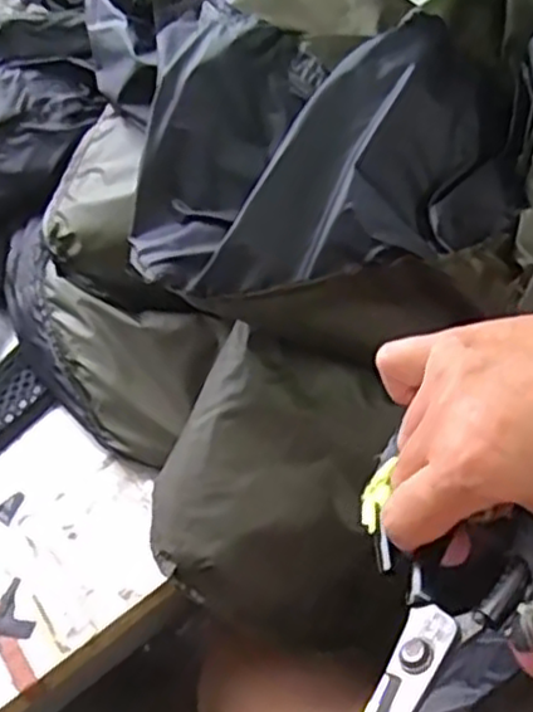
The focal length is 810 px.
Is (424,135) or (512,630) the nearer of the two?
(512,630)

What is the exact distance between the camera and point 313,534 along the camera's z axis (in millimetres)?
441

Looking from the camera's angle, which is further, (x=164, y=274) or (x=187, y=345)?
(x=187, y=345)

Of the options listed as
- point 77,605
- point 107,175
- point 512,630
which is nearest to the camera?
point 512,630

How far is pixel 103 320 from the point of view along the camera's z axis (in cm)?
52.4

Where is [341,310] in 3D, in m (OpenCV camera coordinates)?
(0.039, -0.024, 0.416)

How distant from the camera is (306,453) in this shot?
0.438 meters

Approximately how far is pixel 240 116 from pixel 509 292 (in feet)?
0.585

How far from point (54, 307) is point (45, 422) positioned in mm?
76

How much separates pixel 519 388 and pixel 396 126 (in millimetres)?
197

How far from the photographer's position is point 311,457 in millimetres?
438

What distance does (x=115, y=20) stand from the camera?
513 mm

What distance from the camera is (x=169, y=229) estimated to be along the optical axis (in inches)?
17.32

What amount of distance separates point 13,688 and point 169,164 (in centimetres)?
29.1

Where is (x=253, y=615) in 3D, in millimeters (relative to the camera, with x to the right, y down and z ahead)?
(-6, 137, 444)

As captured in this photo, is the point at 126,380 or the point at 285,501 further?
the point at 126,380

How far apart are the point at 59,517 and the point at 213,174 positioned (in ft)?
0.749

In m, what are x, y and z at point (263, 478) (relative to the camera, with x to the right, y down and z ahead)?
(-0.001, 0.064, 0.438)

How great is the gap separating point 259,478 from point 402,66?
237 millimetres

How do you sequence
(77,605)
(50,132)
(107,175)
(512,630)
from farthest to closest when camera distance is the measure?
(50,132), (107,175), (77,605), (512,630)

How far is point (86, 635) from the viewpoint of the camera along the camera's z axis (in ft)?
1.529

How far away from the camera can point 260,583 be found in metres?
0.439

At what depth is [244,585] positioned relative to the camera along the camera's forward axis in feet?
1.439
